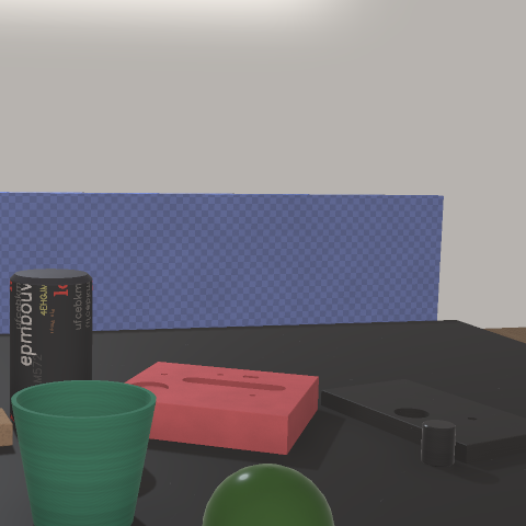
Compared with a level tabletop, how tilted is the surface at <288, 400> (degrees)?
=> 0
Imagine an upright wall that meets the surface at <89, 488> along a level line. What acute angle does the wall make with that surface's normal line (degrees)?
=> 80
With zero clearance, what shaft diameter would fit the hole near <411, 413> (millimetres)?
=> 29
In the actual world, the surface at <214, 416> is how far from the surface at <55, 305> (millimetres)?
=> 149
